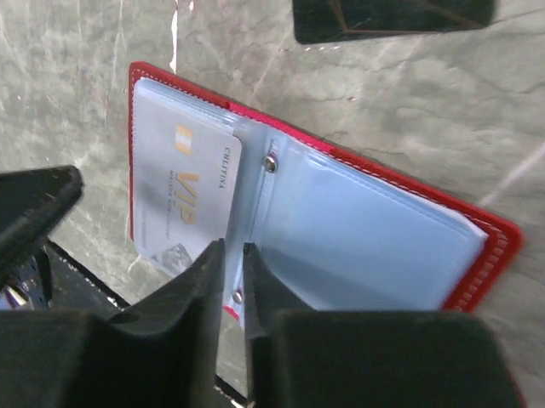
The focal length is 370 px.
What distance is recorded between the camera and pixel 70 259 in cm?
29.0

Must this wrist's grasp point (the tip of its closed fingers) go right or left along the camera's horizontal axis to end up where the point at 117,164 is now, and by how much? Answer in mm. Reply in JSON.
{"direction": "left", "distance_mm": 71}

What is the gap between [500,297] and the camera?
113 millimetres

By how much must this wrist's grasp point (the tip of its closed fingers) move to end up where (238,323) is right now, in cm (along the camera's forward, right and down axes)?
(4.2, -0.2, 4.4)

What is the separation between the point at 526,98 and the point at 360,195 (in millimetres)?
49

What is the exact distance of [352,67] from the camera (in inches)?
4.42

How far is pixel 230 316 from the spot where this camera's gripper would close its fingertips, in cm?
6.0

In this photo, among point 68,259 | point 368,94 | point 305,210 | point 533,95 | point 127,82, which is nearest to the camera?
point 533,95

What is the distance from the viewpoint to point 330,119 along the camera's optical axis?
0.401 ft

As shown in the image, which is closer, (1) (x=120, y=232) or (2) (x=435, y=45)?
(2) (x=435, y=45)

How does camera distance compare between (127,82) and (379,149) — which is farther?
(127,82)

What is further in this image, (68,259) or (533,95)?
(68,259)

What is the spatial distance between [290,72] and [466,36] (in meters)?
0.051

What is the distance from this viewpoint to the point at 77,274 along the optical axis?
0.286 metres

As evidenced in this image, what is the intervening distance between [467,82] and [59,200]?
141mm

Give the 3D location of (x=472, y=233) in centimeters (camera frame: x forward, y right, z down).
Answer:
(10.6, 5.5, 0.8)

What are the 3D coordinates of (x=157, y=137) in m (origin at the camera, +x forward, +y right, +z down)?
(0.153, -0.049, -0.028)

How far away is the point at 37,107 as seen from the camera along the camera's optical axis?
0.228 metres

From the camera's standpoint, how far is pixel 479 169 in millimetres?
104

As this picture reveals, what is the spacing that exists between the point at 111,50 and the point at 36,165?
0.141 metres

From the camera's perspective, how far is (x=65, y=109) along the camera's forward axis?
0.210m

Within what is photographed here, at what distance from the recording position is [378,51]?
4.21 inches

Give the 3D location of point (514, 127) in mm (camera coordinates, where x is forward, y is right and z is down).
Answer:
(96, 60, -19)

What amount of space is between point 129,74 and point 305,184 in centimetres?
10.2

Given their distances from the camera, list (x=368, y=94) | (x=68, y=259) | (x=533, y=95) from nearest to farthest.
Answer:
(x=533, y=95) < (x=368, y=94) < (x=68, y=259)

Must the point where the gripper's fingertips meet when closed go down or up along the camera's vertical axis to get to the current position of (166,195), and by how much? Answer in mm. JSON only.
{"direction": "up", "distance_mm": 22}

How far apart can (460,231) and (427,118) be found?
0.033 metres
